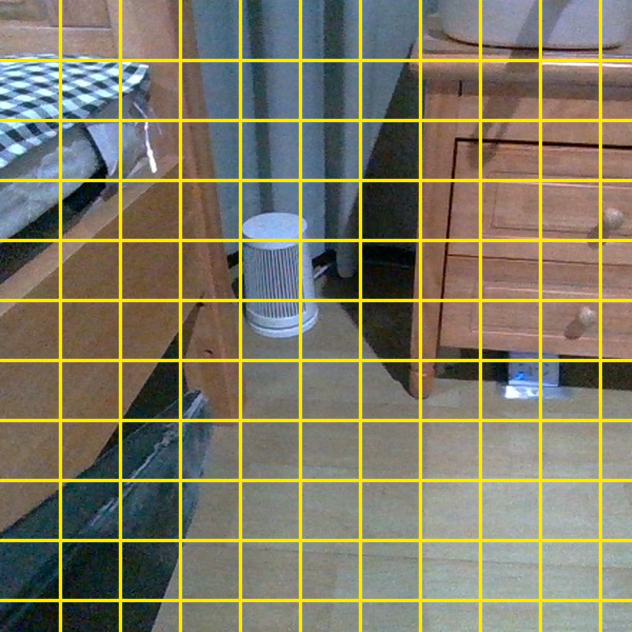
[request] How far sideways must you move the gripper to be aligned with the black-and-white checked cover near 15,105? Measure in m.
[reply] left by 0.277
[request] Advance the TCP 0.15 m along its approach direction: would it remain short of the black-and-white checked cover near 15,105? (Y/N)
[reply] Y
